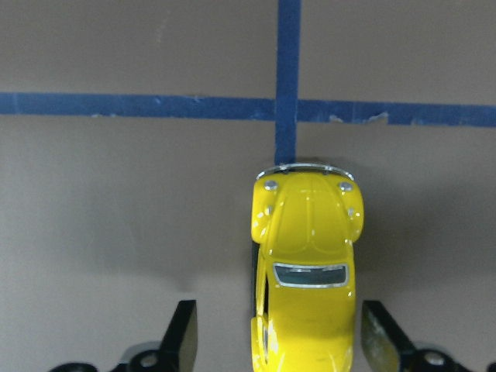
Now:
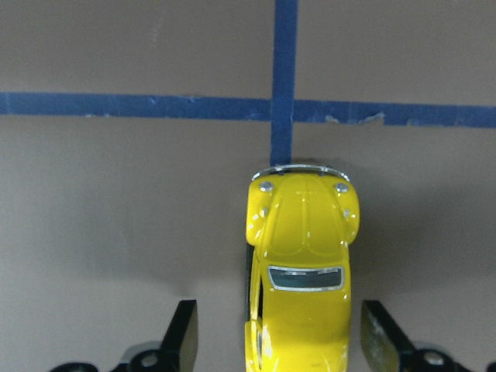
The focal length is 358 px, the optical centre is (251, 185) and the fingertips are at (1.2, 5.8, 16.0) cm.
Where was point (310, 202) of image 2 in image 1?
[314, 201]
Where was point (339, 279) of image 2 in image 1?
[344, 276]
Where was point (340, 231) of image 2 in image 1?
[344, 229]
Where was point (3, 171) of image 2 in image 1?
[14, 170]
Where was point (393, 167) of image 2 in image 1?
[397, 166]
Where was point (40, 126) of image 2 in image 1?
[48, 126]
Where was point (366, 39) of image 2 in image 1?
[370, 40]
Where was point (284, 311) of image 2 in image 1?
[289, 307]
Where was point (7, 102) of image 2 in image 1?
[15, 102]
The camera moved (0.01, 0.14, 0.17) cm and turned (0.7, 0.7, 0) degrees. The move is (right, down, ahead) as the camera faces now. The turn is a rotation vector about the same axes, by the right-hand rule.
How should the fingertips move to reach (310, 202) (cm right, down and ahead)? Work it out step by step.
Same point in image 1: (314, 201)
Lens distortion: small
Corrected for the turn = (314, 201) rotated by (-0.7, -0.7, 0) degrees = (310, 205)
Shift in y = 205 - 202 = 3 px, too small to triangulate
Depth by eye ≈ 14.9 cm
Right of the camera = (x - centre x) * depth / focal length = (310 - 251) * 14.9 / 358 = 2.5 cm
Down from the camera = (y - centre y) * depth / focal length = (202 - 185) * 14.9 / 358 = 0.7 cm
Offset = (right, down, depth) - fingertips = (2.5, 0.7, 14.9) - (1.2, 5.8, 16.0) = (1.3, -5.1, -1.1) cm
Between the fingers? no
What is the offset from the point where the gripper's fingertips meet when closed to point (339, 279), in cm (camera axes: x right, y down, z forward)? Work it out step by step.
Same point in image 1: (344, 276)
Lens distortion: small
Corrected for the turn = (344, 276) rotated by (-0.7, -0.7, 0) degrees = (340, 280)
Shift in x = 340 - 339 = 1 px, too small to triangulate
Depth by eye ≈ 14.1 cm
Right of the camera = (x - centre x) * depth / focal length = (339 - 251) * 14.1 / 358 = 3.5 cm
Down from the camera = (y - centre y) * depth / focal length = (279 - 185) * 14.1 / 358 = 3.7 cm
Offset = (right, down, depth) - fingertips = (3.5, 3.7, 14.1) - (1.2, 5.8, 16.0) = (2.3, -2.1, -1.9) cm
Between the fingers? no
